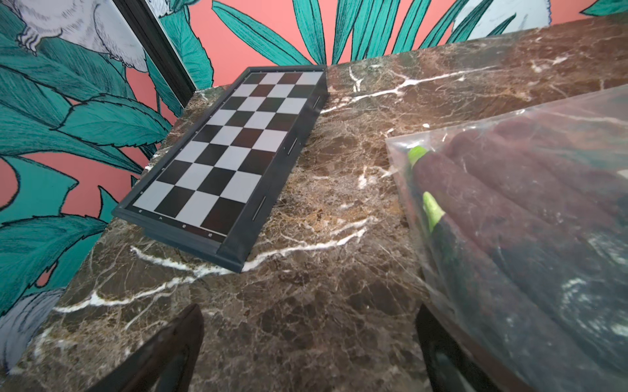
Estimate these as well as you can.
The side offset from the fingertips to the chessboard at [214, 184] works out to 8 centimetres to the left.
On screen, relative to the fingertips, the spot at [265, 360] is lower.
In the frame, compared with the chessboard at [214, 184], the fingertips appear lower.
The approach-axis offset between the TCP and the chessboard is 11 centimetres.
